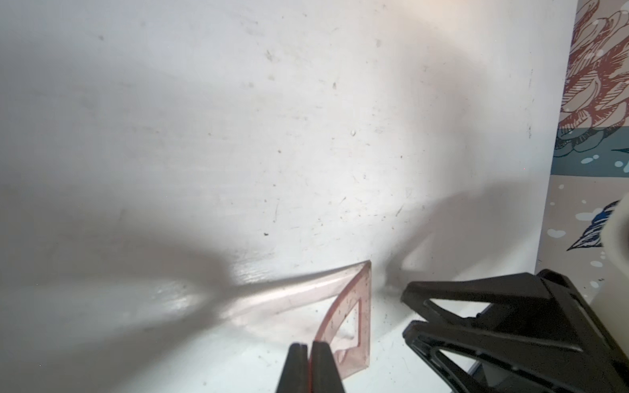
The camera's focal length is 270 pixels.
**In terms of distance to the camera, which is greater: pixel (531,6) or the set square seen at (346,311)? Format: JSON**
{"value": "pixel (531,6)"}

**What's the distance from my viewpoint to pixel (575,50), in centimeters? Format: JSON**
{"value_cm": 53.2}

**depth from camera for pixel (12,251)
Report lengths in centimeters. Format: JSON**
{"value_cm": 6.5}

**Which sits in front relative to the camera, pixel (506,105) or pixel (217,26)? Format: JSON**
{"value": "pixel (217,26)"}

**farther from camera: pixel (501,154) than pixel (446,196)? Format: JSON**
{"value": true}

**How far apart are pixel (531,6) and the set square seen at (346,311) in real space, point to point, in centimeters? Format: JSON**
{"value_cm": 38.4}

